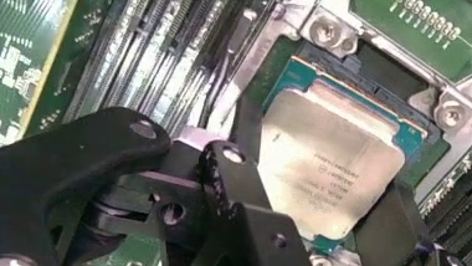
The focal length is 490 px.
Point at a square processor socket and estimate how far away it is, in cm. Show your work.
Location: (331, 157)
Endpoints: (265, 115), (376, 200)
Size in the image = √((376 - 265)² + (200 - 115)²) = 140 px
True size ≈ 4.4 cm
Depth = focal length × true size / size in the image = 490 × 4.4 / 140 = 15.4 cm
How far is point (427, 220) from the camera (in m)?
0.174
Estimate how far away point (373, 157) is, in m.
0.146
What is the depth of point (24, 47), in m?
0.146
